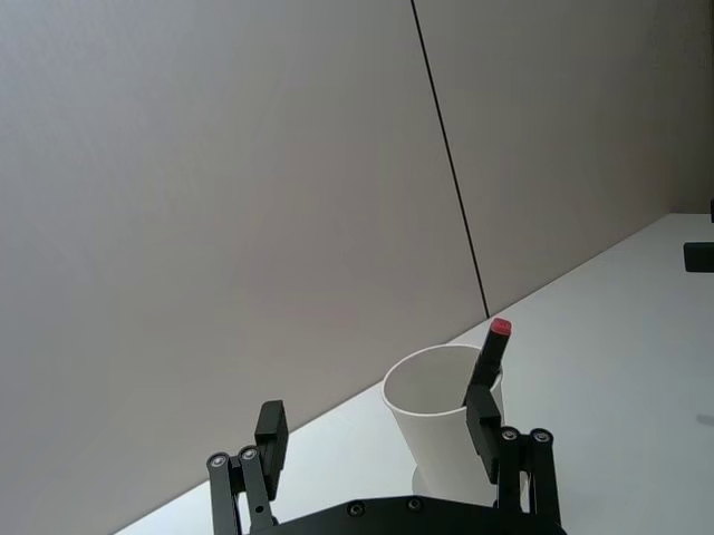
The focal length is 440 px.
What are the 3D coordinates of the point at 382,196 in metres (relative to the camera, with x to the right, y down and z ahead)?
(0.026, -0.075, 0.517)

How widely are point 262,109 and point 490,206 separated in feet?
1.060

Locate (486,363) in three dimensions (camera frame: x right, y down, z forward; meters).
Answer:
(0.087, 0.070, 0.299)

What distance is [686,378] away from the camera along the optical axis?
1.318 ft

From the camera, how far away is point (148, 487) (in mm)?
441

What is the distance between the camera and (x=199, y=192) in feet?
1.396

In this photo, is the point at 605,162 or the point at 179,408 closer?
the point at 179,408

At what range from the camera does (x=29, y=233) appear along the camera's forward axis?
14.53 inches

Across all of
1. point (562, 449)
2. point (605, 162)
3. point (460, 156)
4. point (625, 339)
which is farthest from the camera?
point (605, 162)

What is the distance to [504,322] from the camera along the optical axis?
294 mm

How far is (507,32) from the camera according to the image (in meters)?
0.564

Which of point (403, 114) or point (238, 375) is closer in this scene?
point (238, 375)

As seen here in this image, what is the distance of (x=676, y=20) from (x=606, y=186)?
11.90 inches

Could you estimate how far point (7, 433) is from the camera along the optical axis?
1.250ft

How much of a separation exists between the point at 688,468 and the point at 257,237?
0.413m

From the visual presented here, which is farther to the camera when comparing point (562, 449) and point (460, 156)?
point (460, 156)

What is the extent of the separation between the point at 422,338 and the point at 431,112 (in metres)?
0.284

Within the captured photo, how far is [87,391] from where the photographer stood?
405 millimetres

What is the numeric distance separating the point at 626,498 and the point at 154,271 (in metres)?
0.431

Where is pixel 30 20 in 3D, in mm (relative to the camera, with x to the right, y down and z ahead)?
(-265, -193, 351)

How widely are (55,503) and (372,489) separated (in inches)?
11.60

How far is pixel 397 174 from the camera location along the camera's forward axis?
523mm

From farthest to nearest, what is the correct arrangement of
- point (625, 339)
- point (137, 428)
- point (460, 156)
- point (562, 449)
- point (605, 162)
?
point (605, 162)
point (460, 156)
point (625, 339)
point (137, 428)
point (562, 449)
